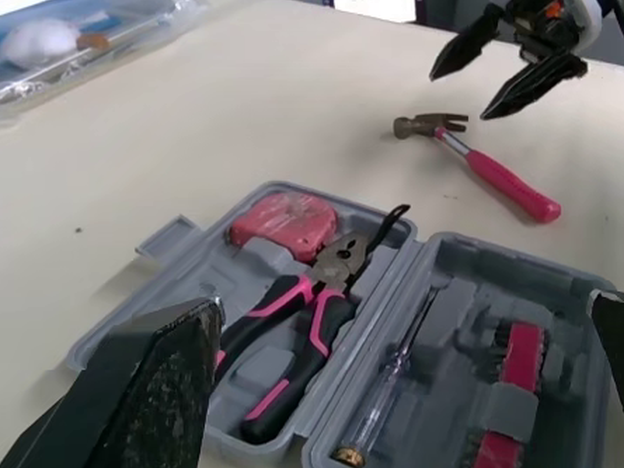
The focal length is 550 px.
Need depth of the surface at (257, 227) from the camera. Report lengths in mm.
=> Around 356 millimeters.
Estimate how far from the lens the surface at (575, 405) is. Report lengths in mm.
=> Around 248 millimeters.
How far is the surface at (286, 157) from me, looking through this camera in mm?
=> Around 473 millimeters.
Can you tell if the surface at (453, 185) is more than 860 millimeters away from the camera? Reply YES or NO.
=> NO.
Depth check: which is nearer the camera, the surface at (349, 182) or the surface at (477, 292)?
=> The surface at (477, 292).
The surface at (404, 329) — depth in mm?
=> Around 296 millimeters.
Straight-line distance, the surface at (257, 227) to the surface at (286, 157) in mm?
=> Around 132 millimeters.
